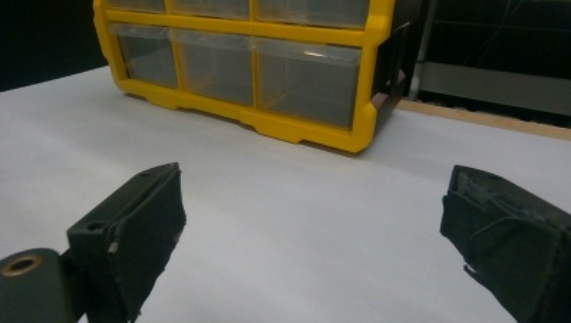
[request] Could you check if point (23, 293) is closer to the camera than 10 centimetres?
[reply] yep
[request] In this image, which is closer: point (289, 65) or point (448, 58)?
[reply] point (289, 65)
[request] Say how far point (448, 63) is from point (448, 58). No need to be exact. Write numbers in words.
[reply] three centimetres
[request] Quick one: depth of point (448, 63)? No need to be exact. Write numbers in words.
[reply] one hundred fifty-five centimetres
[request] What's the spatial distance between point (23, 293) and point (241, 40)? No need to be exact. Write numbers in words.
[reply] thirty-one centimetres
